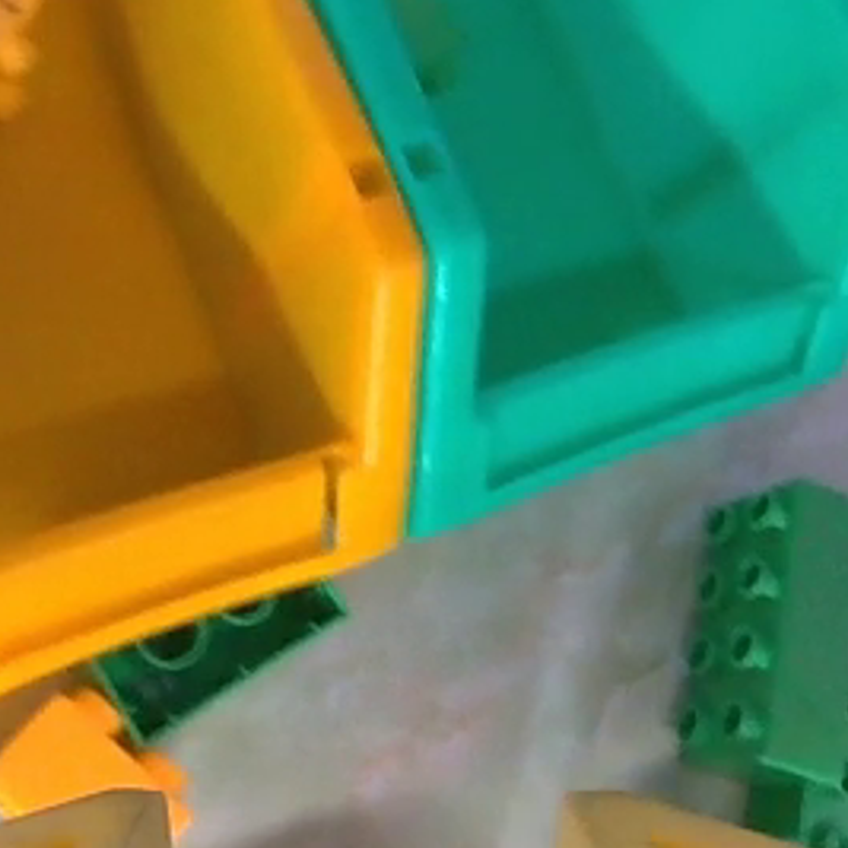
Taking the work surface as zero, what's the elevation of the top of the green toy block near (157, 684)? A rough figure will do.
1 inch

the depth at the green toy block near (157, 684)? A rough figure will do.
9 inches

